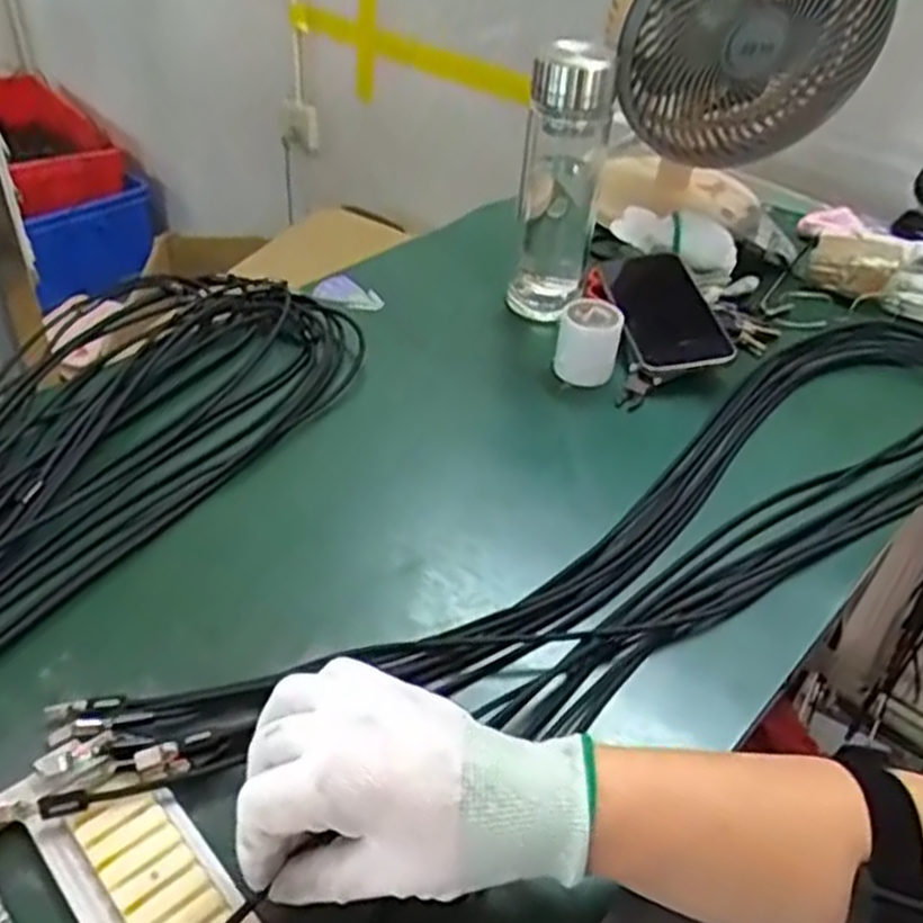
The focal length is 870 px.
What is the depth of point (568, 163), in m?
0.678
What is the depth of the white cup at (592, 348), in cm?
68.3
